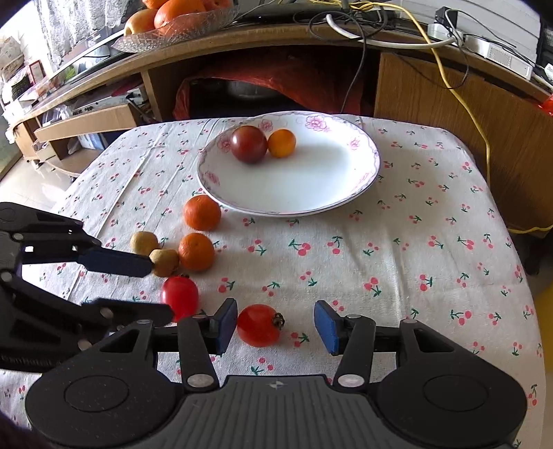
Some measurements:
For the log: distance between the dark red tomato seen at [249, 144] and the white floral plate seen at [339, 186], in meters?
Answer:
0.101 meters
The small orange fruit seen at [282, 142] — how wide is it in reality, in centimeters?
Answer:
3.1 centimeters
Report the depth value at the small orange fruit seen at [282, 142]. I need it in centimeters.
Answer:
26.1 centimeters
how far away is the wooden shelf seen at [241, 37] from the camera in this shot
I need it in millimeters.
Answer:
268 millimeters
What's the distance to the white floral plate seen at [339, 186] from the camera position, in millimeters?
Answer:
236 millimeters
